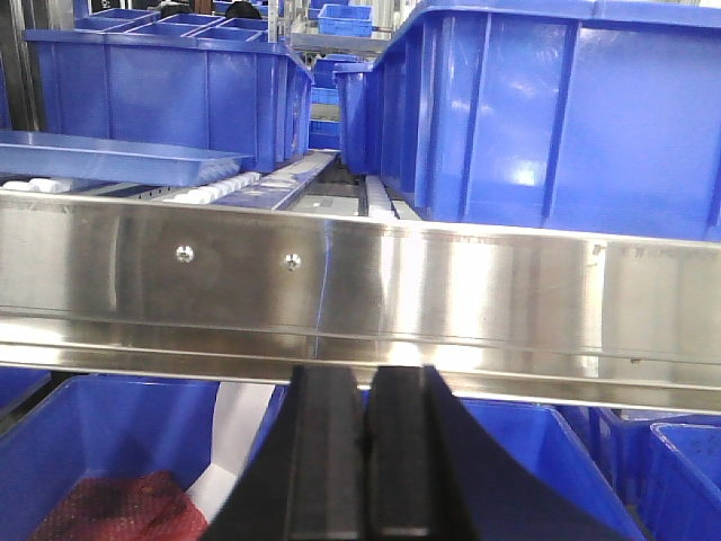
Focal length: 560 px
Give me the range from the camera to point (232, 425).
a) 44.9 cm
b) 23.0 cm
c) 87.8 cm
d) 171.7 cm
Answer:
c
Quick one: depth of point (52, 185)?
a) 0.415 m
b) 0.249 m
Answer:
a
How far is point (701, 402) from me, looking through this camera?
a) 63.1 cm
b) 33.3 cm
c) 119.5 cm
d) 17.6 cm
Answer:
b
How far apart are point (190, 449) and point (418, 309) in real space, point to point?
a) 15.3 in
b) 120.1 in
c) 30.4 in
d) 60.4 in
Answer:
c
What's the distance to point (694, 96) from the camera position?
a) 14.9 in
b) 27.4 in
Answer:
a
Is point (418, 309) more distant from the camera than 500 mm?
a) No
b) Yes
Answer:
a
